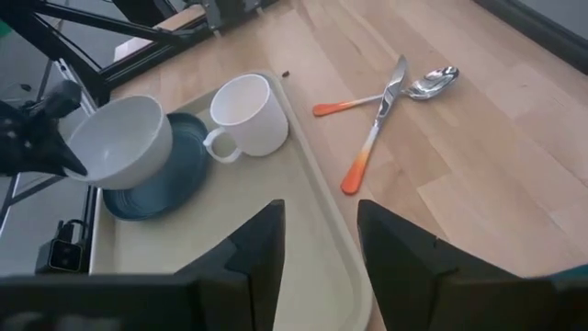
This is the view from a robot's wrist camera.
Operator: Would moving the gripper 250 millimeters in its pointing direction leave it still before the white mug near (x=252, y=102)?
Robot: yes
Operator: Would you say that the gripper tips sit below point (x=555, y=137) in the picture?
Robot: Yes.
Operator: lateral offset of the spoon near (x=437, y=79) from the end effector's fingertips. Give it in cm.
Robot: Close to 18.0 centimeters to the right.
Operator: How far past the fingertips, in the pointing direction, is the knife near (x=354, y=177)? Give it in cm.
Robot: Close to 24.9 centimeters.
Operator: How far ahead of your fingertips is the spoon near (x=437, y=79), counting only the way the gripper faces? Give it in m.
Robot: About 0.309 meters.
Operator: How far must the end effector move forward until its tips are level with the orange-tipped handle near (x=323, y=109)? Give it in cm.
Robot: About 35.7 centimeters along the axis.
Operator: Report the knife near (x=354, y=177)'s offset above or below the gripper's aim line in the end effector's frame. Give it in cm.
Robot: Move the gripper 9.3 centimeters down.
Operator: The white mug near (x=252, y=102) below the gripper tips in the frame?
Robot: No.
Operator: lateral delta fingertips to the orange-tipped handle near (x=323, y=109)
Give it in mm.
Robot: Should be 35 millimeters to the right.
